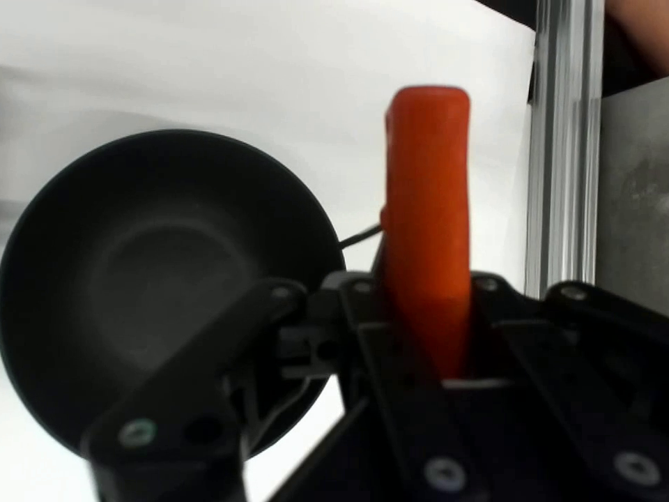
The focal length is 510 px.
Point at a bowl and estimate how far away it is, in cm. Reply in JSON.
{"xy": [54, 210], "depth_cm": 25.5}
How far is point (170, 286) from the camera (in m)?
0.30
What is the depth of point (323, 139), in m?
0.35
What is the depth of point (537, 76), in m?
0.41
